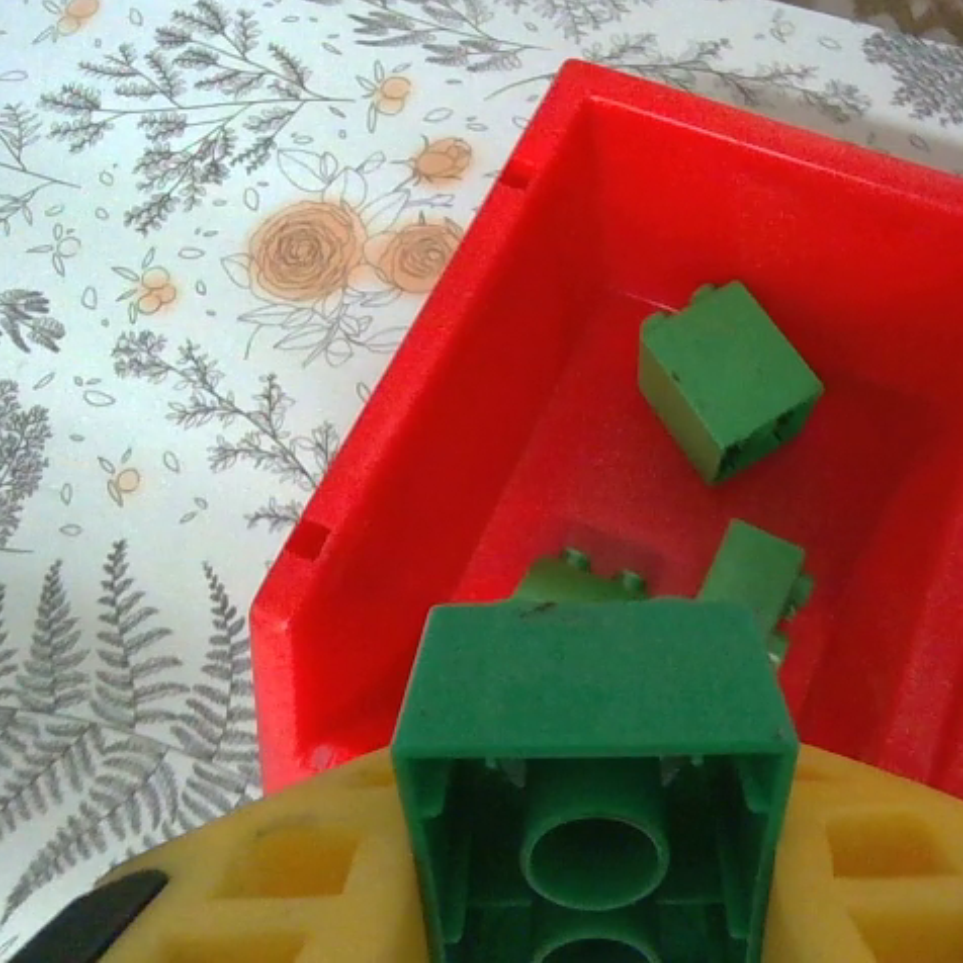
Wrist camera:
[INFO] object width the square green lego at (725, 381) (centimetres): 3.9
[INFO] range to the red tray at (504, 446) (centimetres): 21.5
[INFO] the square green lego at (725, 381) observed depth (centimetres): 20.1
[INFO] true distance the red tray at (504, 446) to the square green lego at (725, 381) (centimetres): 6.1
